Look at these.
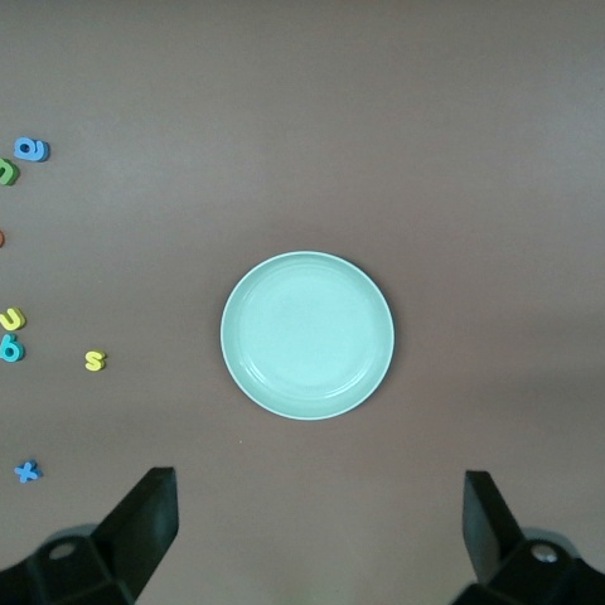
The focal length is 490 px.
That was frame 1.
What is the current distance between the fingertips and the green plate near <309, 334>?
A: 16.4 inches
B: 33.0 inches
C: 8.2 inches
A
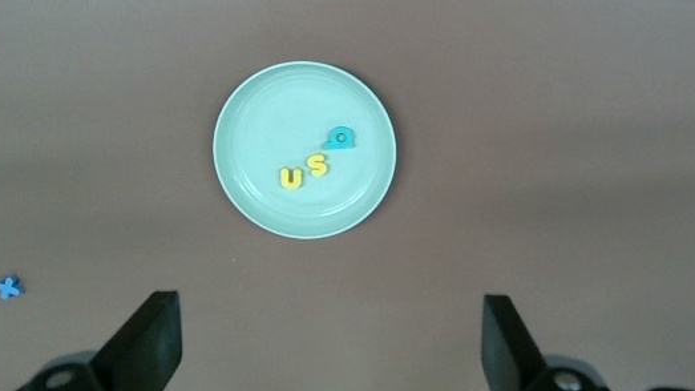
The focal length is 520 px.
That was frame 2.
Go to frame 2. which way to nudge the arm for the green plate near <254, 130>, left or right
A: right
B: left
B
